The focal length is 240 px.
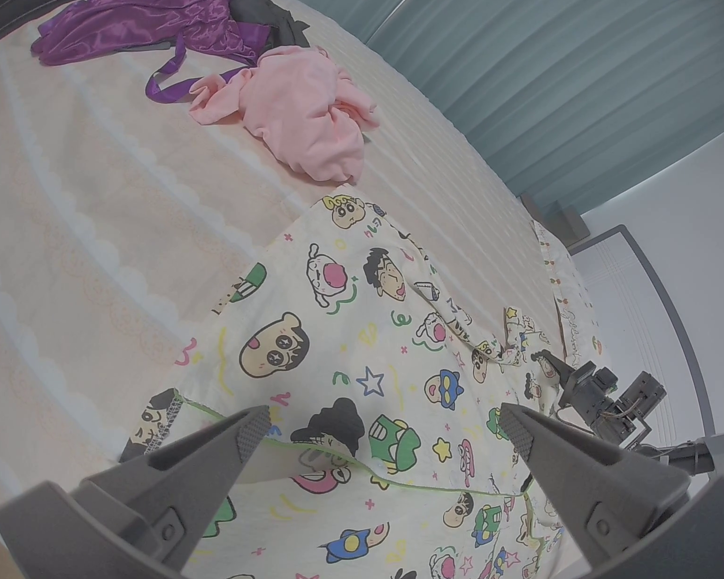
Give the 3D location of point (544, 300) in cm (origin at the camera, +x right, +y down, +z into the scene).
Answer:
(54.5, 3.4, 61.0)

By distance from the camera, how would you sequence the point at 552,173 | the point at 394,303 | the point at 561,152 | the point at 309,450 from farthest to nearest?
the point at 552,173
the point at 561,152
the point at 394,303
the point at 309,450

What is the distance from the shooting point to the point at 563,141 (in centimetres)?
96.9

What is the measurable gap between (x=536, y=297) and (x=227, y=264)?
69.8 centimetres

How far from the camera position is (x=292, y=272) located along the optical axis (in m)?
0.187

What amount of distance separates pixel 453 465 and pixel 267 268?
24.8cm

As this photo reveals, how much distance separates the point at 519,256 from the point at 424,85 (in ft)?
3.558

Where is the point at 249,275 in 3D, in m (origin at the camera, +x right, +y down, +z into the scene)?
(-0.081, -0.010, 0.167)

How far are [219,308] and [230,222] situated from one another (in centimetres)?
7.2

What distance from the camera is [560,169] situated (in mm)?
1095

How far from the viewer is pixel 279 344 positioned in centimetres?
16.0

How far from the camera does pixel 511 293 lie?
45.6 cm

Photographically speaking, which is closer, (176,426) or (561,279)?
(176,426)

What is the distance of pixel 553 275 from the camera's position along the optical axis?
0.751m

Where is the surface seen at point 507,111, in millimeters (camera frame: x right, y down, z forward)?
(765, -967, 987)

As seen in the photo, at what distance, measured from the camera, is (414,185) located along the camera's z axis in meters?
0.384

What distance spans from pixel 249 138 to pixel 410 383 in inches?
11.61

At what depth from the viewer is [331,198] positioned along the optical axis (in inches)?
9.68

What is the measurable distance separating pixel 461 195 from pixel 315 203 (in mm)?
417

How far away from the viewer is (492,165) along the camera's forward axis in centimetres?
124.7

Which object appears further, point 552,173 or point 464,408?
point 552,173

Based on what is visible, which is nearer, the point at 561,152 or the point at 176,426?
the point at 176,426

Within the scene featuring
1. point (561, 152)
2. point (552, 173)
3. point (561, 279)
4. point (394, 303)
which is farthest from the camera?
point (552, 173)
